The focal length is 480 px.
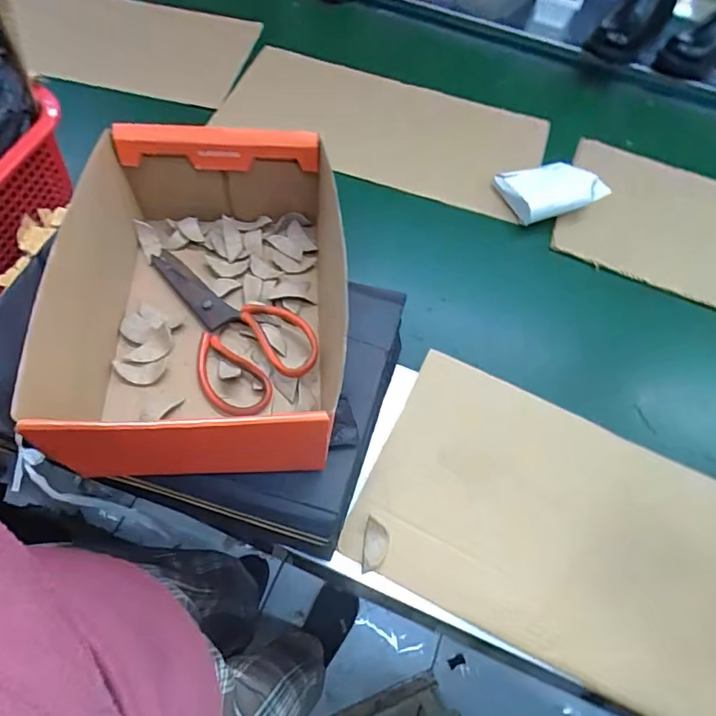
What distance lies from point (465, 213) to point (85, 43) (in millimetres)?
865

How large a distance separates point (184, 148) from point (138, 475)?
304mm

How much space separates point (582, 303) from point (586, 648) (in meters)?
0.449

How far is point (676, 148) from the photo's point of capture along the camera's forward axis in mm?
973

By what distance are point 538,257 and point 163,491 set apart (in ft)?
1.935

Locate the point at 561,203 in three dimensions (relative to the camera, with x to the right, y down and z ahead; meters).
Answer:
(0.299, -0.227, 0.702)

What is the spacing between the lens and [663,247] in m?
0.667

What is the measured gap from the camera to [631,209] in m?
0.667

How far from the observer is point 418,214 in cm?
73.4

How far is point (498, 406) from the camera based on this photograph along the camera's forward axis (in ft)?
1.808

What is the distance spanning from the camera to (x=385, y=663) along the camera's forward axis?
1.074 metres

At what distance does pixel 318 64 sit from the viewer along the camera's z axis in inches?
33.91

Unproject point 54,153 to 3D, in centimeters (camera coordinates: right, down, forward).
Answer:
(-33.4, -22.5, 52.7)

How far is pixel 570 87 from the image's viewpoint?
3.092 ft

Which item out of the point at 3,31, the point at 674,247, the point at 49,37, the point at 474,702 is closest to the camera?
the point at 3,31

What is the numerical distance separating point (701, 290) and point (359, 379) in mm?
551

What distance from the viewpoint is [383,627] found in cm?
107.8

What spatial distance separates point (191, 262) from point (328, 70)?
1.926ft

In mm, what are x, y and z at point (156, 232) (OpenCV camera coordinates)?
(-214, -134, 508)

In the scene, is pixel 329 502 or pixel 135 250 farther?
pixel 135 250

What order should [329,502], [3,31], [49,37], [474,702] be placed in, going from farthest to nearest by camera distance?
[474,702], [49,37], [3,31], [329,502]

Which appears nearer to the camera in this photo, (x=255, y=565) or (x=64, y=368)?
(x=64, y=368)

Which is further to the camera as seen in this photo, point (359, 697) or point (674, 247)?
point (359, 697)
